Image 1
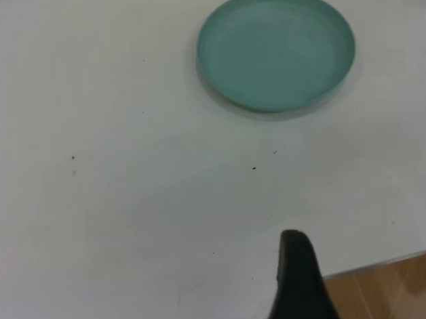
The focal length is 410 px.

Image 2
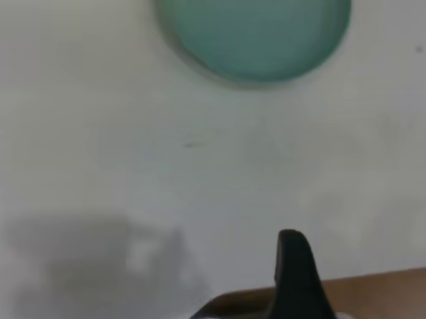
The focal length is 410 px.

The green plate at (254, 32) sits 41.9 centimeters from the camera.
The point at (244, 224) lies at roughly 39.0 centimeters from the camera.
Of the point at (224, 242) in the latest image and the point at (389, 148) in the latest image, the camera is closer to the point at (224, 242) in the latest image.
